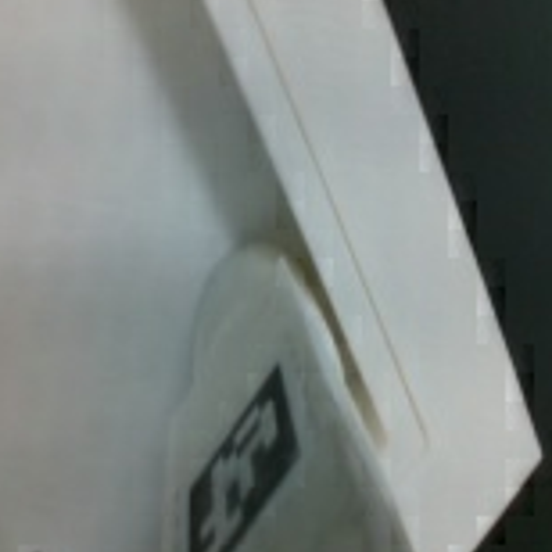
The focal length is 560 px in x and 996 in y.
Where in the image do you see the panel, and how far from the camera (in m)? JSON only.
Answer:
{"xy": [8, 234], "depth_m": 0.135}

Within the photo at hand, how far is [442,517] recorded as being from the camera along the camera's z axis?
131mm

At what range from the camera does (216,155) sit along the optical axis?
13.9 centimetres

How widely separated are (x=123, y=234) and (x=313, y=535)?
0.280 ft

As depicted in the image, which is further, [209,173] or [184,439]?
[209,173]

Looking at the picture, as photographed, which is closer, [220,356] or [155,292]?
[220,356]

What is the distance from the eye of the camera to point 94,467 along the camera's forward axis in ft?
0.479

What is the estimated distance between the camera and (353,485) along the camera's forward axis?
0.225ft

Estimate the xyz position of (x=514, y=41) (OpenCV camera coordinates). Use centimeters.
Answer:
(6.0, -3.3, 14.7)

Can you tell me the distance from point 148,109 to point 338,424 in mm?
77

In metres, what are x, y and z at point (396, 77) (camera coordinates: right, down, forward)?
(0.024, -0.022, 0.116)

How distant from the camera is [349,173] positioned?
0.118m

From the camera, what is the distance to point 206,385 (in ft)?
0.378

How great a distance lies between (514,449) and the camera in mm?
132

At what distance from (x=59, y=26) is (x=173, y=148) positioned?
0.030m

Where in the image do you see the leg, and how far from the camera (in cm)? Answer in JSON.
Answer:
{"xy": [267, 485], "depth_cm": 8.1}

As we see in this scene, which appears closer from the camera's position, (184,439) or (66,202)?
(184,439)

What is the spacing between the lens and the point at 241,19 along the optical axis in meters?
0.110

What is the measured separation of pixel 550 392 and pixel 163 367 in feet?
0.354
